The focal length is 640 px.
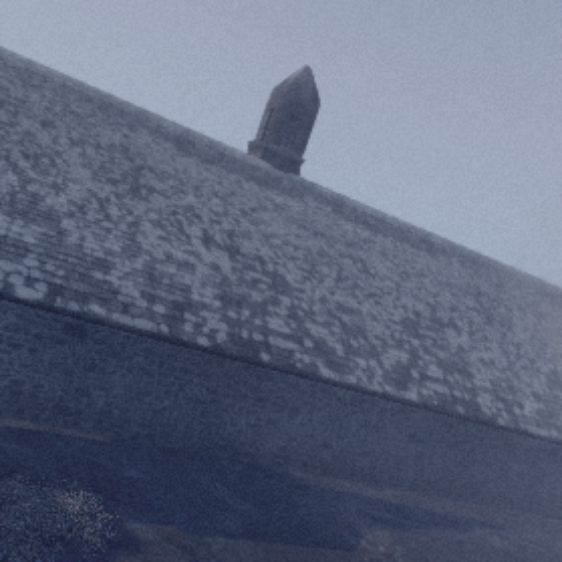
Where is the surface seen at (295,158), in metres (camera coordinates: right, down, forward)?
(0.45, -4.79, 24.91)

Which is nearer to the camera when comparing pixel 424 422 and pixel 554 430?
pixel 424 422

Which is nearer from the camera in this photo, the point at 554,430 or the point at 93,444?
the point at 93,444

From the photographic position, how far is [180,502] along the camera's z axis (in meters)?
14.0

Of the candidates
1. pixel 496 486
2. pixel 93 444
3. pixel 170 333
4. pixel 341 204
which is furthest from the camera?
pixel 341 204

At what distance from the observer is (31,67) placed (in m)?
19.3

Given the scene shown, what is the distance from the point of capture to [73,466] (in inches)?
538

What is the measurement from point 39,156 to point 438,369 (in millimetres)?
14863

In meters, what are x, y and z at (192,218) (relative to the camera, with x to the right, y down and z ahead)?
(-2.82, -1.98, 19.83)

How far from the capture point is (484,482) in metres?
23.8

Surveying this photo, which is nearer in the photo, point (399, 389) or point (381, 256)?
point (399, 389)

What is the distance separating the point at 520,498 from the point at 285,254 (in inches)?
495

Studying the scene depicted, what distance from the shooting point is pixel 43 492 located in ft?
39.3

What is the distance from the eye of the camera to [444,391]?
22.5 meters

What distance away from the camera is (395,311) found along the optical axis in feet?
78.1

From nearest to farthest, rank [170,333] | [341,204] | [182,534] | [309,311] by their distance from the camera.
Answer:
[182,534] → [170,333] → [309,311] → [341,204]

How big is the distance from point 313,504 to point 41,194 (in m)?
10.8

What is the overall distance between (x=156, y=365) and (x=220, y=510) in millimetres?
4058

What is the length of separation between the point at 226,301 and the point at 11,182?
22.1ft

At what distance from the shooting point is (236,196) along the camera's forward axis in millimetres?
22175

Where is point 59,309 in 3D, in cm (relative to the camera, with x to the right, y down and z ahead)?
(-528, 65, 1481)

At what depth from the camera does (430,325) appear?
24.6 metres

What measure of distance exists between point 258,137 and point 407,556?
15534 millimetres
